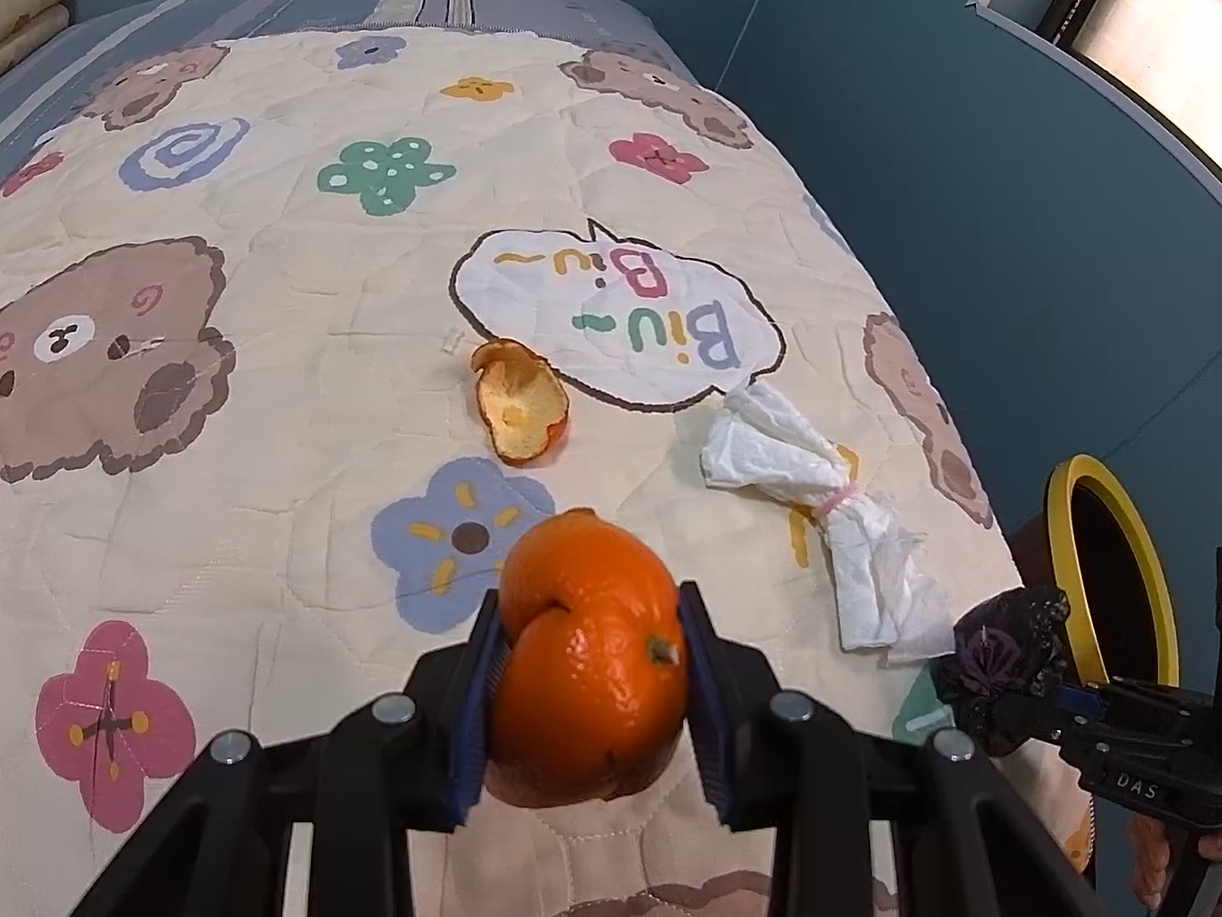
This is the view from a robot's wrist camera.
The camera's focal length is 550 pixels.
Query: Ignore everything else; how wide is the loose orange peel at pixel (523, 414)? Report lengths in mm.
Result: I'd put it at 41 millimetres.
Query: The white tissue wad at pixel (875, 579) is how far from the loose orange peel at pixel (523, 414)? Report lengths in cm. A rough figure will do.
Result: Approximately 19 centimetres.
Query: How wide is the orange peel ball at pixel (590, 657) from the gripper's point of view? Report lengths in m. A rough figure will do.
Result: 0.03 metres or so.
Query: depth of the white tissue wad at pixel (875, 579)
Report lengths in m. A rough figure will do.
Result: Estimated at 0.24 metres.
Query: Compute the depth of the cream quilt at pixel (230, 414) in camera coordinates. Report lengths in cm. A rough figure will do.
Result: The cream quilt at pixel (230, 414) sits about 22 centimetres away.
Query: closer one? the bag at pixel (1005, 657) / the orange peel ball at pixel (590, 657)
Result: The orange peel ball is in front.
